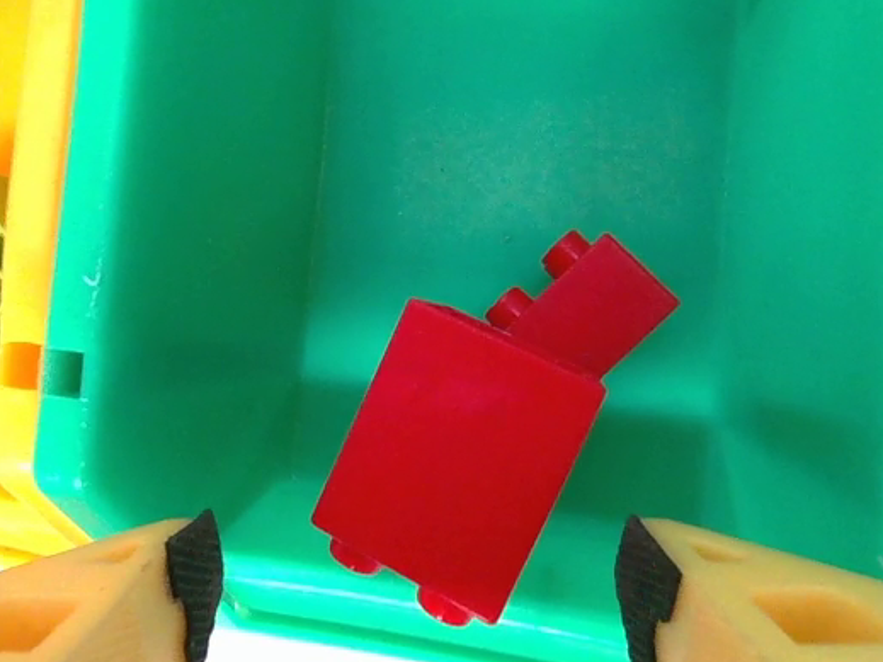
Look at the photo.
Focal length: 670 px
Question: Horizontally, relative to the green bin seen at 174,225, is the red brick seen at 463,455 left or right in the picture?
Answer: right

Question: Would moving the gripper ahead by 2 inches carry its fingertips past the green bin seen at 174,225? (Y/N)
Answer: Y.

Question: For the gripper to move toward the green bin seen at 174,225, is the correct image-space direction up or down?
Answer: up

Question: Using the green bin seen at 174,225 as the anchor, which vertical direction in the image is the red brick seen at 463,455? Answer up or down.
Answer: down

